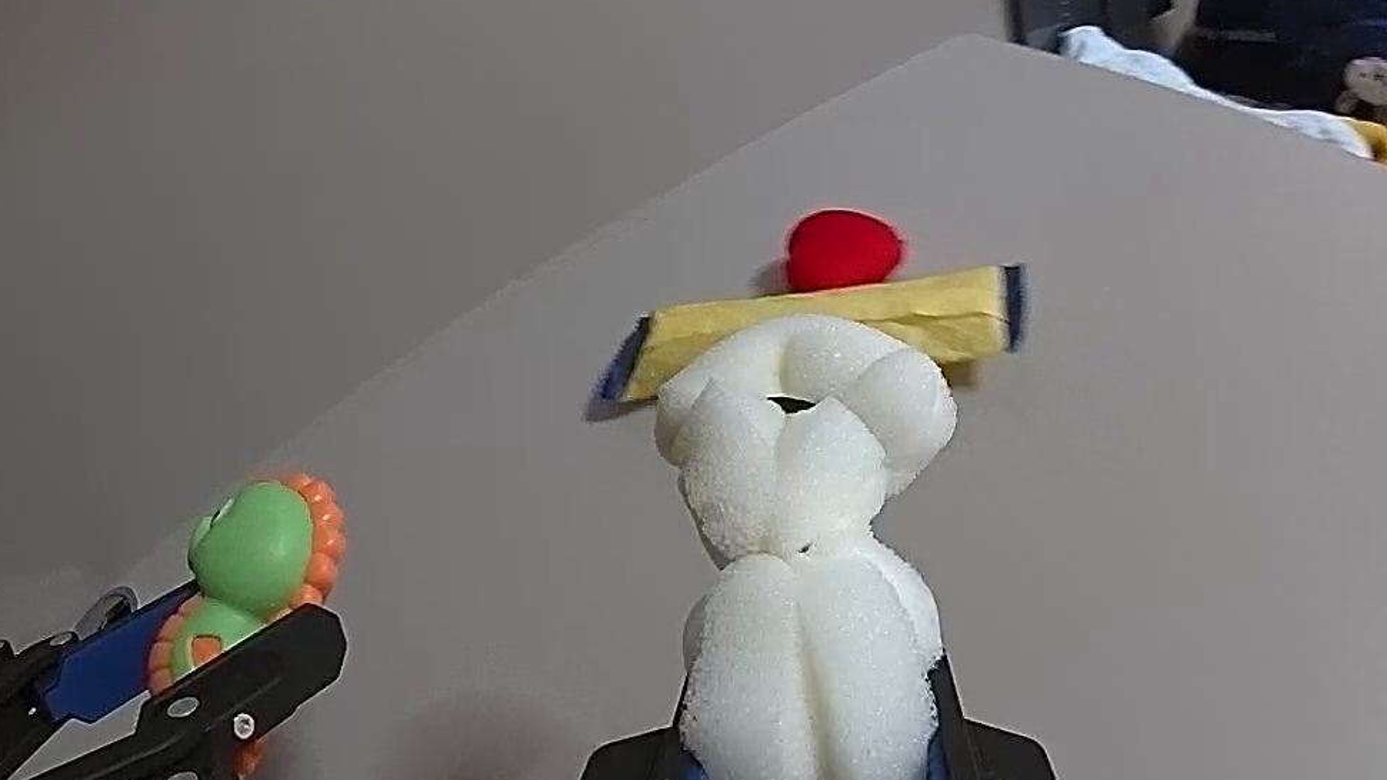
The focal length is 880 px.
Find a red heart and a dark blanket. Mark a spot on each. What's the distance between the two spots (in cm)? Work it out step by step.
Red heart: at (834, 245), depth: about 32.1 cm
Dark blanket: at (1296, 25), depth: about 47.2 cm
Difference in the image plane: about 37.6 cm
Depth difference = 47.2 - 32.1 = 15.1 cm
Straight-line distance = sqrt(difference in the image plane^2 + depth difference^2) = sqrt(37.6^2 + 15.1^2) = 40.5 cm
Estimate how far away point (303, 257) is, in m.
0.335
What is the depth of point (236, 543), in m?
0.165
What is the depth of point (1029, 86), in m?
0.430
